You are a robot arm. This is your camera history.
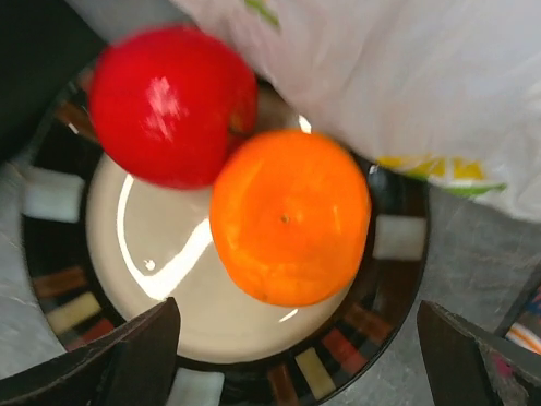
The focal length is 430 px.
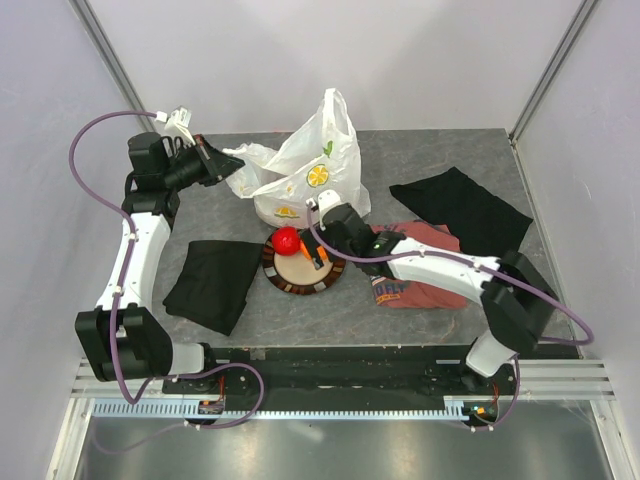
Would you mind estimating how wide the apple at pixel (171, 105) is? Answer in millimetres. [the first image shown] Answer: approx. 67 mm
